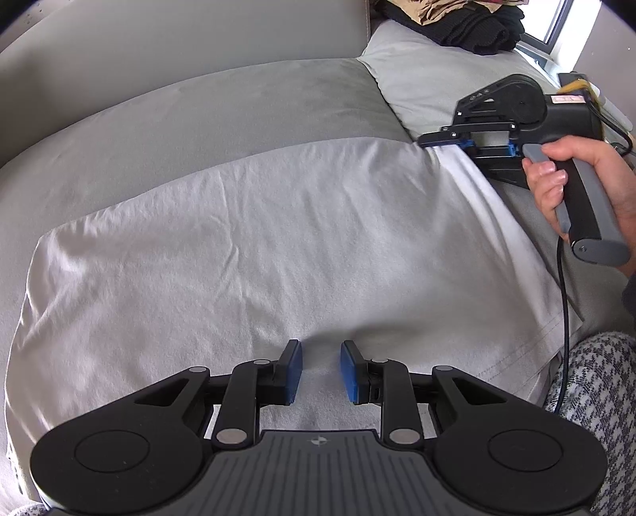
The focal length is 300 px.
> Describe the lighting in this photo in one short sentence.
The scene is lit by soft, bright daylight.
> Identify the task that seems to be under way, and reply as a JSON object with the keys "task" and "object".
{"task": "spreading out or folding", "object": "pale cloth"}
> Which is farther away in this picture, the whole white garment near (258, 246) or the spot near (223, 106)?
the spot near (223, 106)
> Give me the range from the camera to the spot at pixel (506, 337). I need it in centimeters. No need to be exact.
roughly 18 centimeters
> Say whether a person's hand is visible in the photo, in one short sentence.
Yes, a person's hand is visible on the right.
